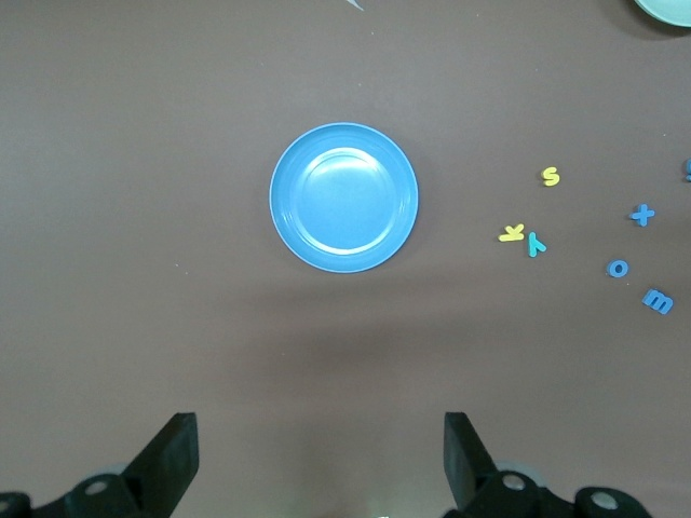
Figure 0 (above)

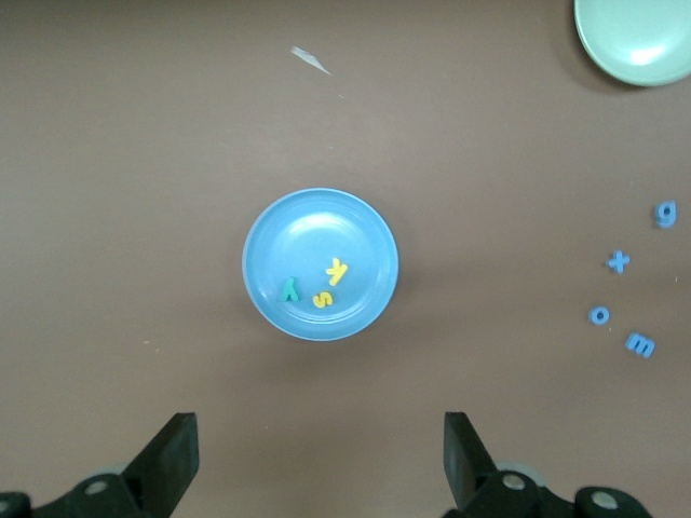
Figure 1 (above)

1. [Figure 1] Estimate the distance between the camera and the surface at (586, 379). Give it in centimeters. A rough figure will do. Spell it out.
Sixty centimetres.
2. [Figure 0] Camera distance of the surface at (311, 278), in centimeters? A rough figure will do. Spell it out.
Sixty centimetres.
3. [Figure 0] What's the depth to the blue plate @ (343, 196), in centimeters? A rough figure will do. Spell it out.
Fifty-seven centimetres.
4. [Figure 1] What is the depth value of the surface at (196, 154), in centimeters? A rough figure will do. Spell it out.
Fifty-three centimetres.
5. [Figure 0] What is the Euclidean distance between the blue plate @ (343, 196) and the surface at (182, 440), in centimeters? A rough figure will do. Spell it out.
Forty-six centimetres.
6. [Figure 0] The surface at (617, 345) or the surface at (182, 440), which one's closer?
The surface at (182, 440).
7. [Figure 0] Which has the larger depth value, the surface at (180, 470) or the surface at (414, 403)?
The surface at (414, 403).
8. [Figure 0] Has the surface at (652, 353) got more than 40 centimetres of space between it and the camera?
Yes.
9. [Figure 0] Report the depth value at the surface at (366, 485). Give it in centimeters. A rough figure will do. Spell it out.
Sixty-six centimetres.
